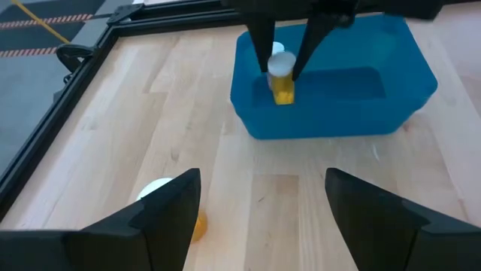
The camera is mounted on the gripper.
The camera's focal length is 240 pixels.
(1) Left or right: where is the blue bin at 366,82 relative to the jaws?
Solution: Right.
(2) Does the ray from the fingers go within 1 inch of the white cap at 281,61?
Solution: No.
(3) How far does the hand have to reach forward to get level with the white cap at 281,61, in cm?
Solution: 13.8 centimetres.
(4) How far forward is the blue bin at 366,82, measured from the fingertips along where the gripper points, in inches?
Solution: 8.4 inches.
